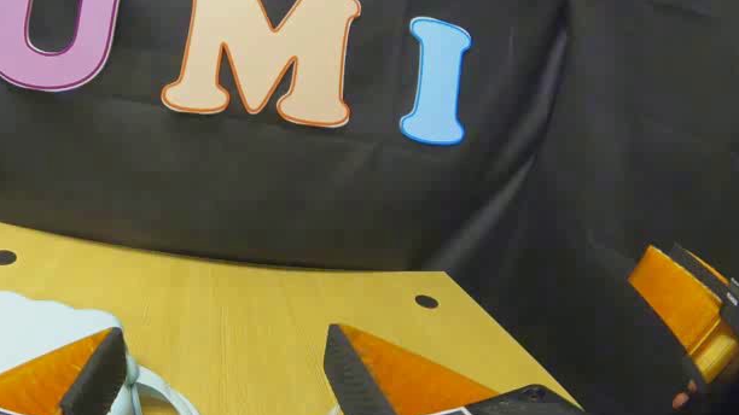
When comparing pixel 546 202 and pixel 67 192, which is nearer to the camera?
pixel 67 192

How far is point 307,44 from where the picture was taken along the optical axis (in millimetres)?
586

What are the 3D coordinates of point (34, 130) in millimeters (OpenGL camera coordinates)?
(-549, 141, -452)

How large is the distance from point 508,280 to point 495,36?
0.668 metres

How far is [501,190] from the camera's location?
3.153 feet

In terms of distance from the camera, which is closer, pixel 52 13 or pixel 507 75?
pixel 52 13

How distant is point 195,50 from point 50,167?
35.5cm

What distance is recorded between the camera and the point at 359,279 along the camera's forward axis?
0.808 meters

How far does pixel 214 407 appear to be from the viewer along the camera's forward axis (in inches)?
14.72

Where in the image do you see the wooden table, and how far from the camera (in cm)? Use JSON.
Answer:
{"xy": [242, 319], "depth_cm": 55.7}

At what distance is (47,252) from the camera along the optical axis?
1.628 ft

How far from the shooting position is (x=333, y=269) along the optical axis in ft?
2.709

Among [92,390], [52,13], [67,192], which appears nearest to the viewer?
[92,390]

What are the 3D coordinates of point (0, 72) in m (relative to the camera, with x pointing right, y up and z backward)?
(-0.577, 0.248, -0.372)

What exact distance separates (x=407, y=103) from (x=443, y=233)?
1.184ft

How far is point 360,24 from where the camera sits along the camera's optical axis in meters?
0.615

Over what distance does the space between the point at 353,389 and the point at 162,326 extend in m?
0.465

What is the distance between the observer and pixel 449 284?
0.901 metres
